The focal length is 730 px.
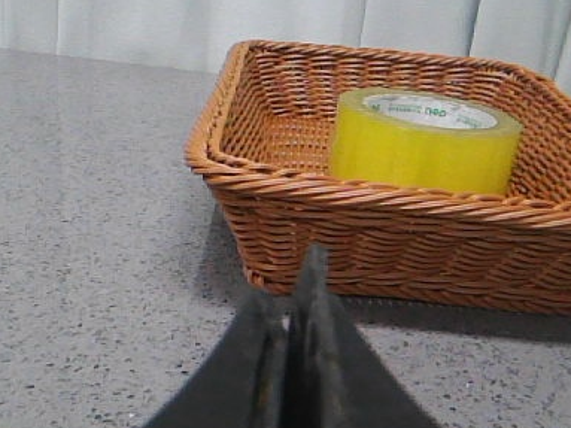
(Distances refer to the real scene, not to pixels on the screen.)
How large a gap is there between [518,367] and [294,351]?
227 millimetres

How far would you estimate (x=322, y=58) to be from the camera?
59.6 centimetres

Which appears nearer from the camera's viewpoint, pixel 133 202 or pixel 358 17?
pixel 133 202

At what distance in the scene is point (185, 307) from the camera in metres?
0.325

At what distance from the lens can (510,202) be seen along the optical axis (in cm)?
30.0

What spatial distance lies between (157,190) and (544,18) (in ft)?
1.609

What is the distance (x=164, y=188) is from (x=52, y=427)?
0.225m

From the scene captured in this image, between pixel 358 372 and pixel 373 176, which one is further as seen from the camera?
pixel 373 176

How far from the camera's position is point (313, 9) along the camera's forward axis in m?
0.753

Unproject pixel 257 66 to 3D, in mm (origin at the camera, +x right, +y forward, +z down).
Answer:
(-23, 589, -120)

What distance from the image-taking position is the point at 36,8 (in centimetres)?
75.5

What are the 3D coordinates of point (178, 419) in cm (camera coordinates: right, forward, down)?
(-1.1, 7.7, 2.1)

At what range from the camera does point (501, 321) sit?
34.2 centimetres

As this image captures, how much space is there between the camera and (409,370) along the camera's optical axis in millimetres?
297

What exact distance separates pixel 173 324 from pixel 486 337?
5.43 inches

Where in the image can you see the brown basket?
(446,242)

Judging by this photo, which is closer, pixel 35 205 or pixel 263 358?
pixel 263 358

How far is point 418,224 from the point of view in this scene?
0.301 metres
